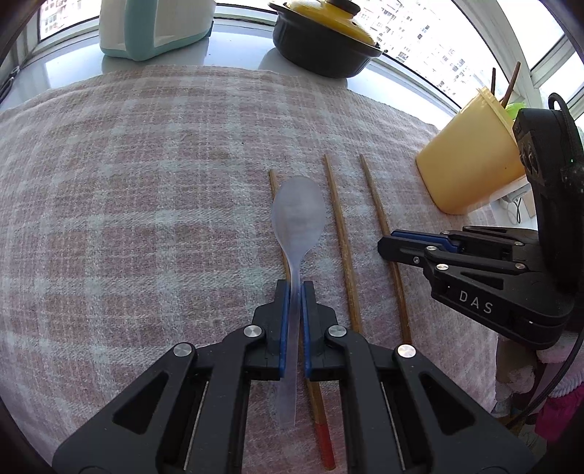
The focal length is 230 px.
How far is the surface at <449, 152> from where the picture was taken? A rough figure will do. 20 centimetres
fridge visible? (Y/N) N
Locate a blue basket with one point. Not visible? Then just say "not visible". not visible
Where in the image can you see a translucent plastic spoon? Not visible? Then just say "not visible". <298, 215>
